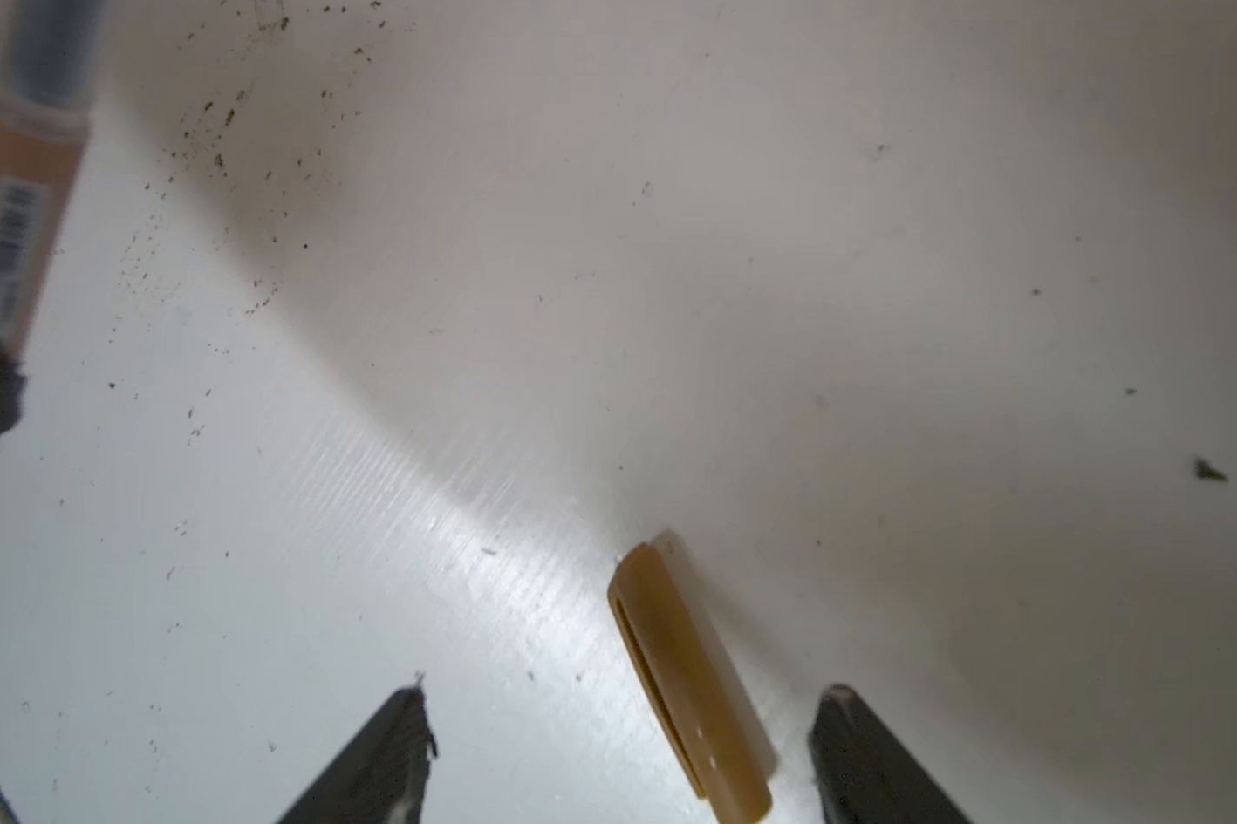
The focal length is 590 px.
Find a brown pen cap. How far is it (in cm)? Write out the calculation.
Location: (654, 619)
Opposite edges: (653, 705), (718, 675)
Size in pixels = √((718 − 653)² + (705 − 675)²) = 72 px
Real size ≈ 1.7 cm
Distance from the camera = focal length × real size ÷ size in pixels = 590 × 1.7 ÷ 72 = 13.9 cm
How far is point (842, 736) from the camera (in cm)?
10.1
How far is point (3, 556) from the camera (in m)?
0.21
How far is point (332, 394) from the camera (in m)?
0.17
